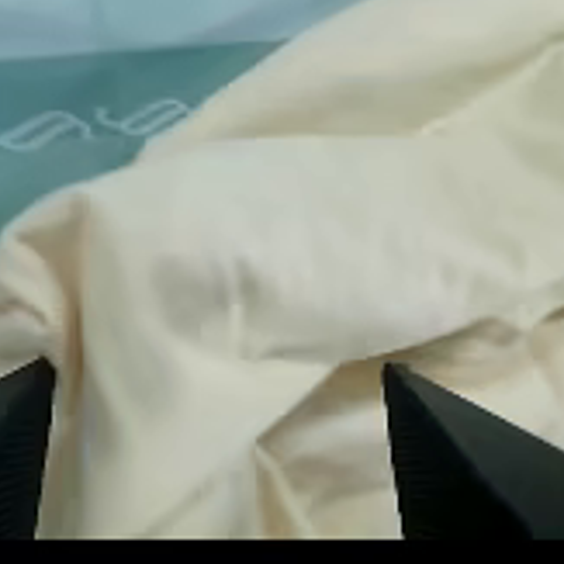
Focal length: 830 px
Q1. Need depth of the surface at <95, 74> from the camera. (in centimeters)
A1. roughly 22.9cm

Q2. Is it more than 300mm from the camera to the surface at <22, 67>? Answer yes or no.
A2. no

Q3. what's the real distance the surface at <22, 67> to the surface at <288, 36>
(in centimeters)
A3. roughly 8.8cm

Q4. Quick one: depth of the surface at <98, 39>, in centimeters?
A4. roughly 22.8cm

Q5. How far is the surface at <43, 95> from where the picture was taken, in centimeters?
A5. roughly 22.2cm

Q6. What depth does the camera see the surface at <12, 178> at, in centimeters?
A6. roughly 22.1cm

